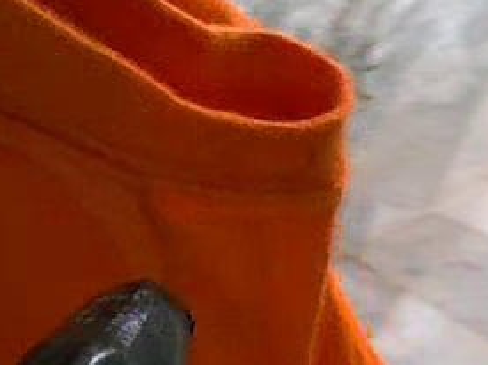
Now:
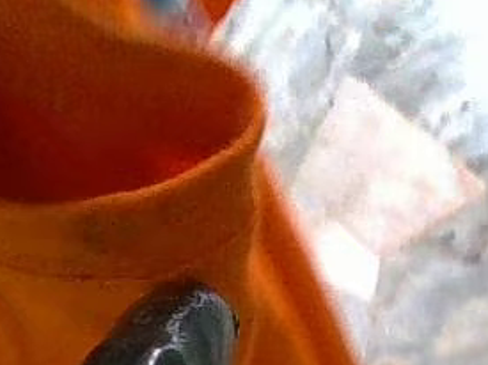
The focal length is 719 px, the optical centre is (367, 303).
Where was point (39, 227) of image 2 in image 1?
moved
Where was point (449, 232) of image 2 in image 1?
out of view
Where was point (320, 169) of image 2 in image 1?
out of view
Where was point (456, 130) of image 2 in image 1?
out of view
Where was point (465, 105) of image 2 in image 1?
out of view
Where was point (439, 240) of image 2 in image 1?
out of view
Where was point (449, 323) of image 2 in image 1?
out of view
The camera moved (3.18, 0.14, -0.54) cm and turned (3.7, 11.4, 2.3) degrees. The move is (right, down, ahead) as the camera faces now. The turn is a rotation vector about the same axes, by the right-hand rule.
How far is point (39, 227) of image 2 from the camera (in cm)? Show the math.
Same point in image 1: it moved, so can't triangulate
Estimated depth ≈ 8.6 cm
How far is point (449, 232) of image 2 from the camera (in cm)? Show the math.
Same point in image 1: out of view, so can't triangulate
Estimated depth ≈ 99.0 cm
